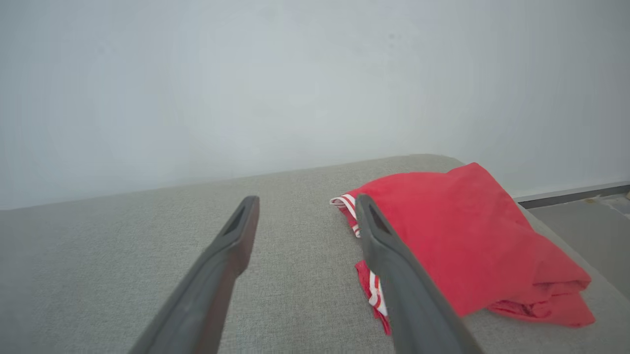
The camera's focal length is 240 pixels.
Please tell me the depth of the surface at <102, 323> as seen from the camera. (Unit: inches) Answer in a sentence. It's about 9.0 inches away.
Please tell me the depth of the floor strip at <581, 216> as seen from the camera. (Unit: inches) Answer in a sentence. It's about 30.7 inches away.
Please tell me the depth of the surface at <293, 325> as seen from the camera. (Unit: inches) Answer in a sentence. It's about 8.6 inches away.
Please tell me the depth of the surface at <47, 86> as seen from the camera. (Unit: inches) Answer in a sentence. It's about 17.9 inches away.
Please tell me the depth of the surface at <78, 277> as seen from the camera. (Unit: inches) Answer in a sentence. It's about 10.8 inches away.
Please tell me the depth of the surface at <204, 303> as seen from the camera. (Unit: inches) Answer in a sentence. It's about 2.5 inches away.
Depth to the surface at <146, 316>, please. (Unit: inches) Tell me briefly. Roughly 9.1 inches.
